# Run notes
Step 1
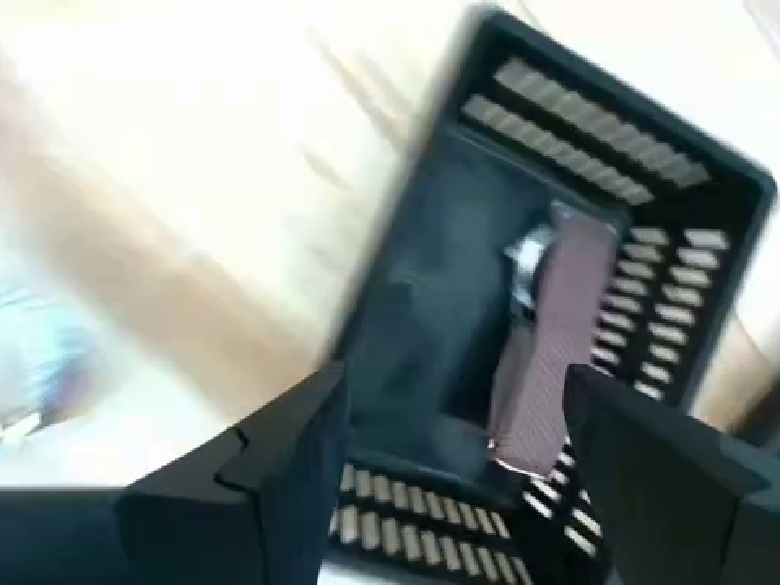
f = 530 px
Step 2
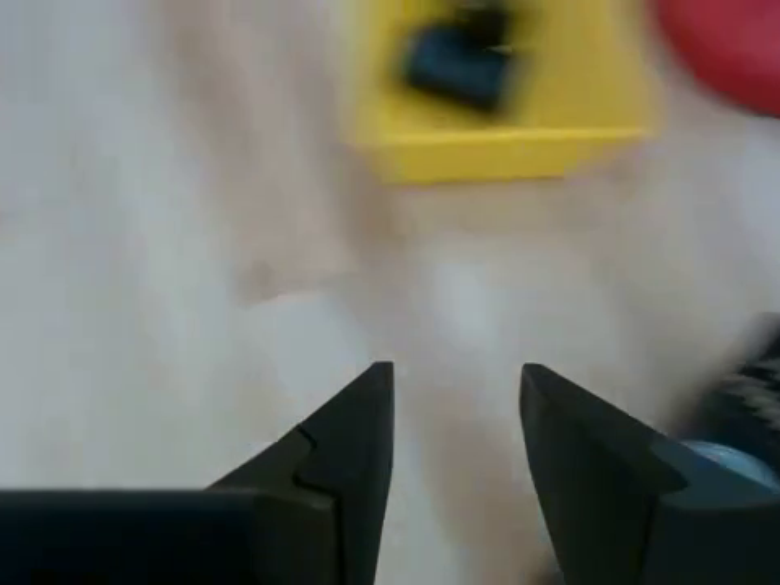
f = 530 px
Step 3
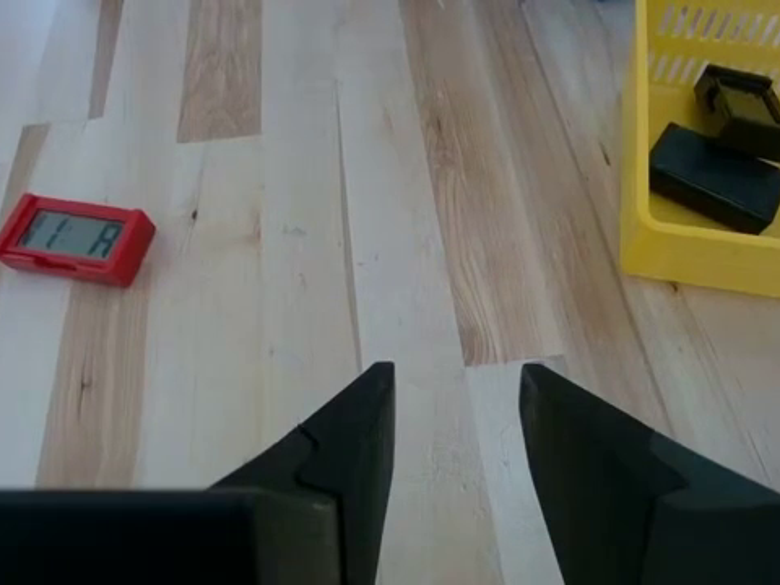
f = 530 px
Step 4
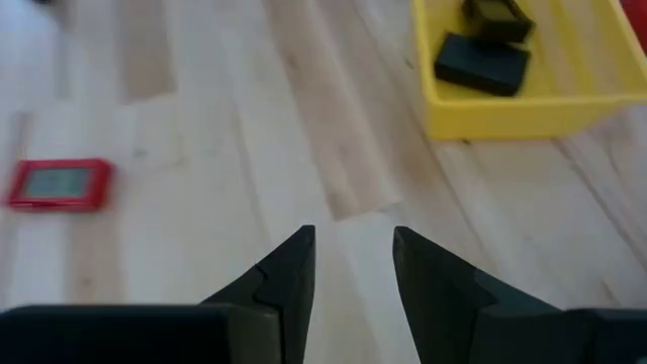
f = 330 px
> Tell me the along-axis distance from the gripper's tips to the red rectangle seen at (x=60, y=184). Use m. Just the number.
0.116
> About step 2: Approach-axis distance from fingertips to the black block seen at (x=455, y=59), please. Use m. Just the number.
0.185
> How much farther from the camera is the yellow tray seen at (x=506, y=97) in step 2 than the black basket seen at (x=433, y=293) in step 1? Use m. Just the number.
0.060
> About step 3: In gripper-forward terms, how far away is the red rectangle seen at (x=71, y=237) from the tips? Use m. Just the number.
0.146
